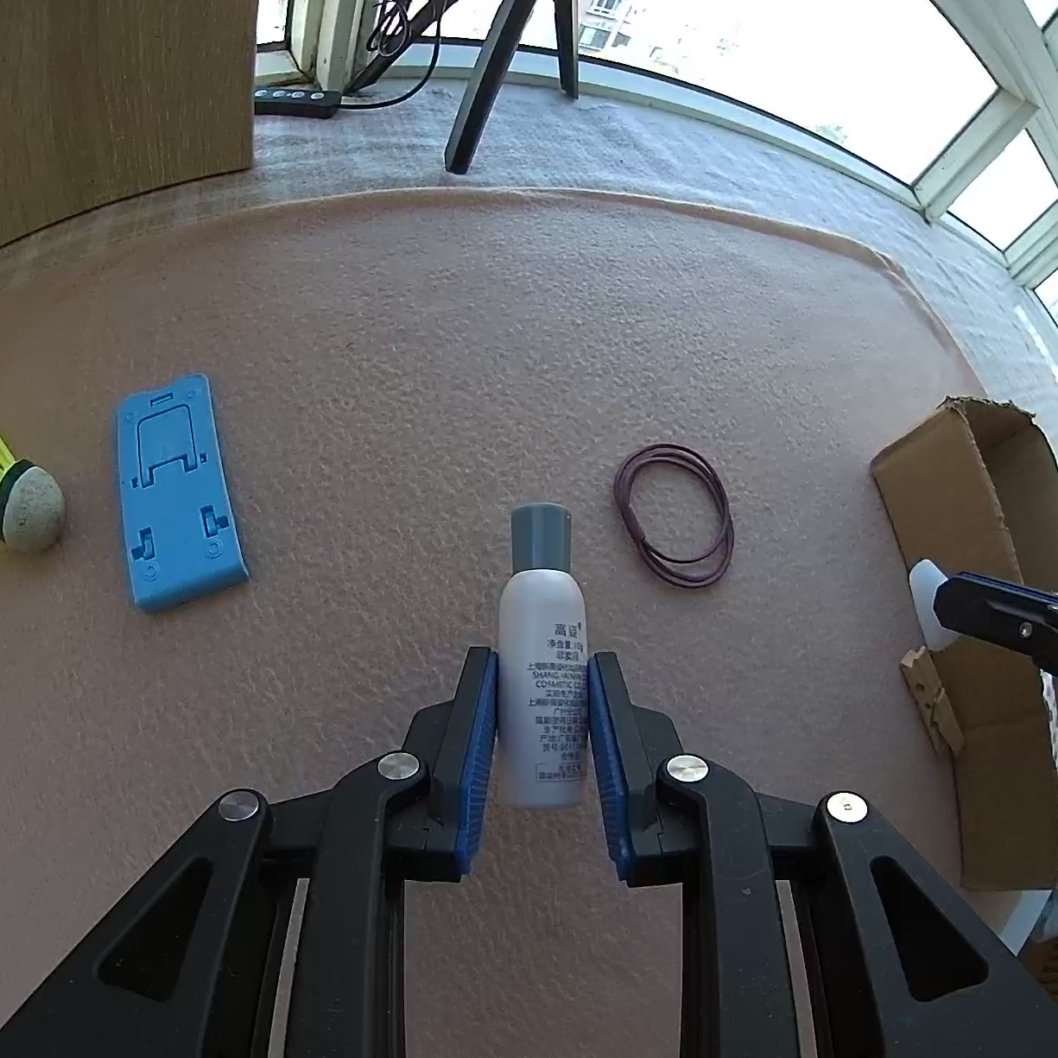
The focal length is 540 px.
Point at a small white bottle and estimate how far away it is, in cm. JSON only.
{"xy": [541, 700], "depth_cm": 10.6}
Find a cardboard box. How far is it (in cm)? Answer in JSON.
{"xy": [972, 490], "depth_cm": 17.9}
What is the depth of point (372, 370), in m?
0.17
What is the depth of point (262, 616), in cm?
13.4
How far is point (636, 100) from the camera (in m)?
0.36
